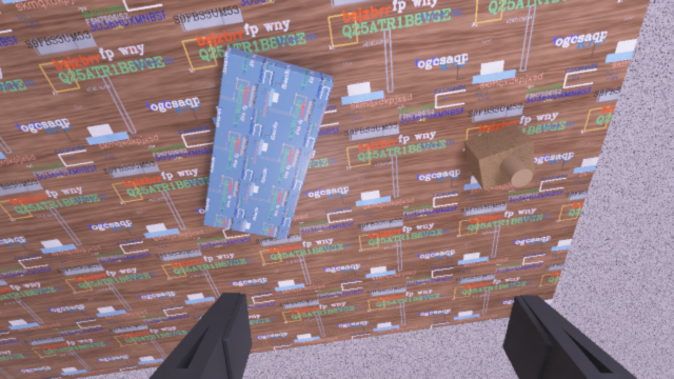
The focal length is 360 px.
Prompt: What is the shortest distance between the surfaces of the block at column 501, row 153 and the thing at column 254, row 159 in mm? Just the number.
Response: 194

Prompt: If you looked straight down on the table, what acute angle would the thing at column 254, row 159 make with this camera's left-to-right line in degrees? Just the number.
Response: 73

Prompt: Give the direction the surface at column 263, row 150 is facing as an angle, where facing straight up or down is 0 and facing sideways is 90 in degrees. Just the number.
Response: 0

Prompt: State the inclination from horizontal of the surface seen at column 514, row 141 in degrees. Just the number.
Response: 89

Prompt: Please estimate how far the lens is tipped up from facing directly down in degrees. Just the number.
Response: 35

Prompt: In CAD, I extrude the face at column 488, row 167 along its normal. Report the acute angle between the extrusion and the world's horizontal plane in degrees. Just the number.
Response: 90

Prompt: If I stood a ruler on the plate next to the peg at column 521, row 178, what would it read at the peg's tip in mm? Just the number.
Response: 31

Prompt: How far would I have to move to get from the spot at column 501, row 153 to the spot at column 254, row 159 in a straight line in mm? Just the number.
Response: 303

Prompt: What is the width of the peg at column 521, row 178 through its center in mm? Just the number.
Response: 25

